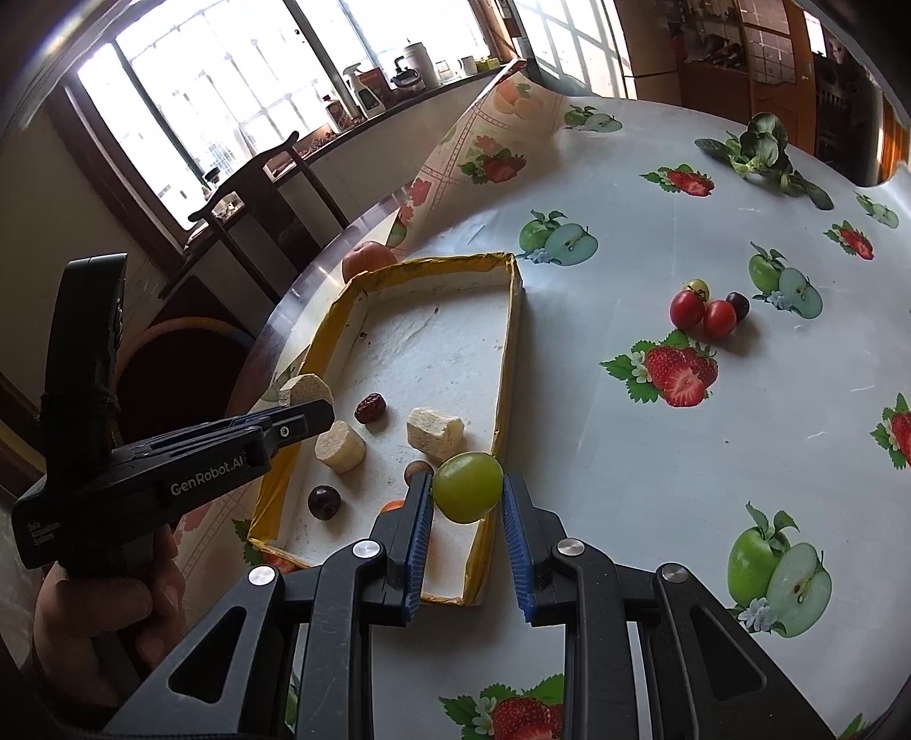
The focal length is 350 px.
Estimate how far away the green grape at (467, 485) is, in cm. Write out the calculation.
True span ≈ 2.7 cm
Opposite edges: (466, 524), (469, 452)
Span in pixels = sqrt((469 - 466)^2 + (524 - 452)^2) = 72 px
Distance = focal length * true span / span in pixels = 350 * 2.7 / 72 = 13.1 cm
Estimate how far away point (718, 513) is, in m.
0.17
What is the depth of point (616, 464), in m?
0.21
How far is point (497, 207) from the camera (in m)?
0.40
